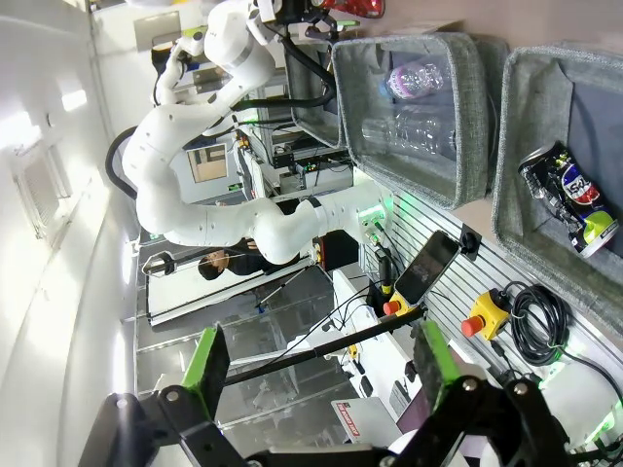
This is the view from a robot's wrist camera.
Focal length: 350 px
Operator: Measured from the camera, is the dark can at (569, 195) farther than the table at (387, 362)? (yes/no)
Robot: no
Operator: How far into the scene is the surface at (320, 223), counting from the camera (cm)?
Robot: Roughly 102.3 centimetres.
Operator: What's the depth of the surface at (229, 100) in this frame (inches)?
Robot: That's 28.7 inches.
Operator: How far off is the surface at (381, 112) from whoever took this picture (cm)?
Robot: About 61.7 centimetres from the camera.
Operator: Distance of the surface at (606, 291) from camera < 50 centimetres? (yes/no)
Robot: yes
